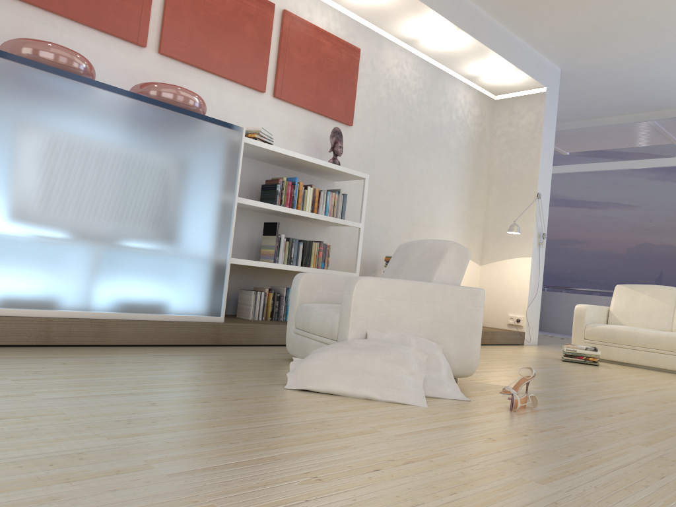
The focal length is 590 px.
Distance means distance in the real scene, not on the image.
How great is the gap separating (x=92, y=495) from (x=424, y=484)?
0.84 metres

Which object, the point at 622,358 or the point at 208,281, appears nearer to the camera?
the point at 208,281

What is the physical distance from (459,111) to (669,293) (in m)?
3.14

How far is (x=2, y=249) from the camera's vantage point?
3.12 metres

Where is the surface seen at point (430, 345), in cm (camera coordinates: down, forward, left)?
(50, 317, -50)

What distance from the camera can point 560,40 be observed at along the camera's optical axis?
678 cm

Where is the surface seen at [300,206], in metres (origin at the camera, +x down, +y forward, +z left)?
(-0.39, 4.95, 0.32)

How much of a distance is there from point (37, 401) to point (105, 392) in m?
0.28

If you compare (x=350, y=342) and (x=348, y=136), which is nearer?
(x=350, y=342)

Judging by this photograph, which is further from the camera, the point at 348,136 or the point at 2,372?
the point at 348,136

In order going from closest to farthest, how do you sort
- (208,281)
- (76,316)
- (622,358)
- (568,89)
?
(76,316) → (208,281) → (622,358) → (568,89)

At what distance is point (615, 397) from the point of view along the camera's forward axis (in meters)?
3.58

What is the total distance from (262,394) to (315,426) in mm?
531

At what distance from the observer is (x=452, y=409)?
2.68m

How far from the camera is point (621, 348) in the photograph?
5.85m

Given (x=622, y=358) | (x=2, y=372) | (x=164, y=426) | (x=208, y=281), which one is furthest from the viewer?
(x=622, y=358)

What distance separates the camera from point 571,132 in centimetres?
1001

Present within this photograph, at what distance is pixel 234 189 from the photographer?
13.6ft

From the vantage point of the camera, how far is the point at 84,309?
3.43 meters

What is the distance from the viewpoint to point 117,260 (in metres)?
3.56

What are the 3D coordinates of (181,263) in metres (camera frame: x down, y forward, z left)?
(0.06, 3.87, 1.04)

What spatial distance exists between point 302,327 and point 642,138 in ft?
28.5

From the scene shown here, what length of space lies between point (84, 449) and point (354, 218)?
4580mm
